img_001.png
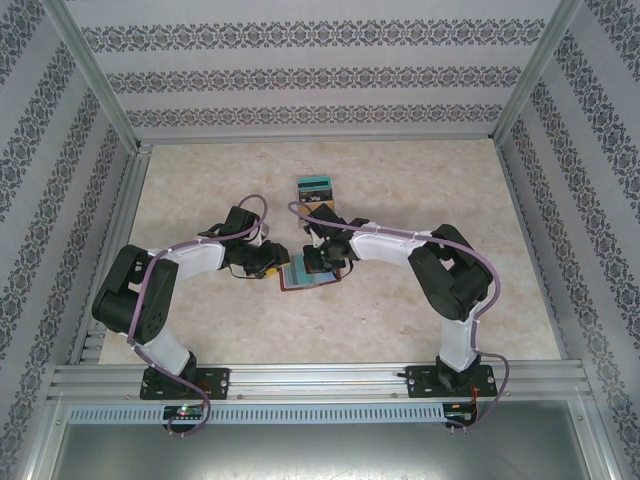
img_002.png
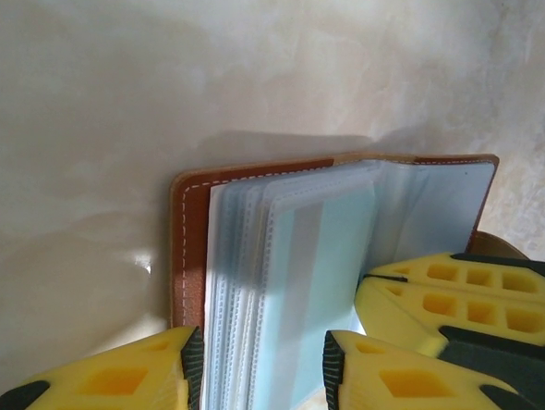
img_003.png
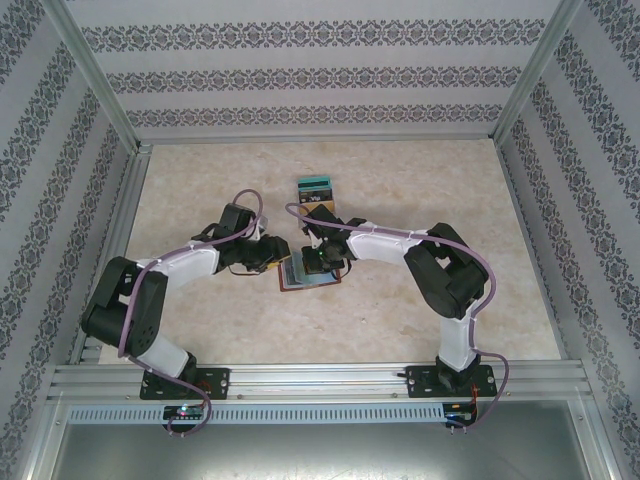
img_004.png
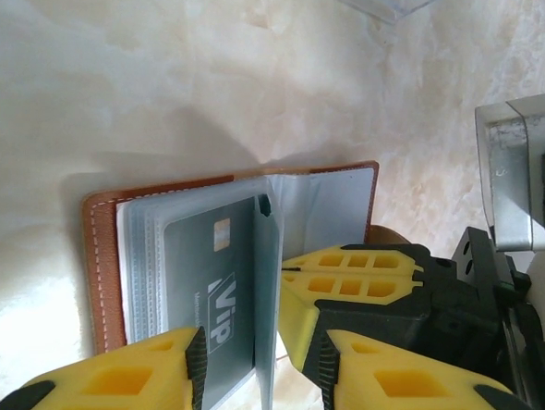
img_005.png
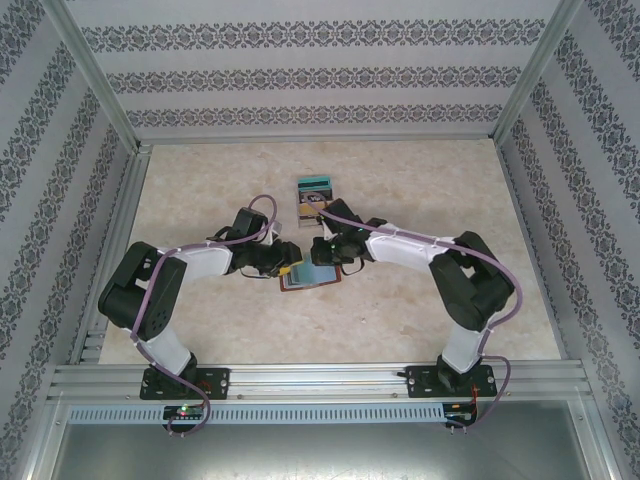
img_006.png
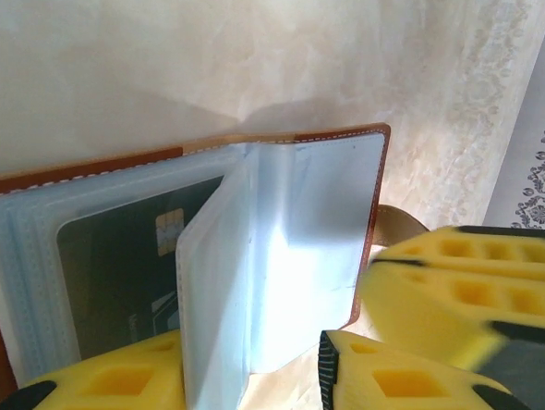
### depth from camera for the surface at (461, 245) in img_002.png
About 18.3 cm

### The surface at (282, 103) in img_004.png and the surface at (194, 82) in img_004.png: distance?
About 4.6 cm

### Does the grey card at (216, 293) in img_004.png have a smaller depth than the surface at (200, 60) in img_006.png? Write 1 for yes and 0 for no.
0

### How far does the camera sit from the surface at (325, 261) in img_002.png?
About 12.0 cm

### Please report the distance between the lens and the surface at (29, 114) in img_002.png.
About 6.5 cm

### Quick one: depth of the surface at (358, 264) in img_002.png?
About 13.9 cm

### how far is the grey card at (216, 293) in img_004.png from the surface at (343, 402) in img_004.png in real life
About 7.7 cm

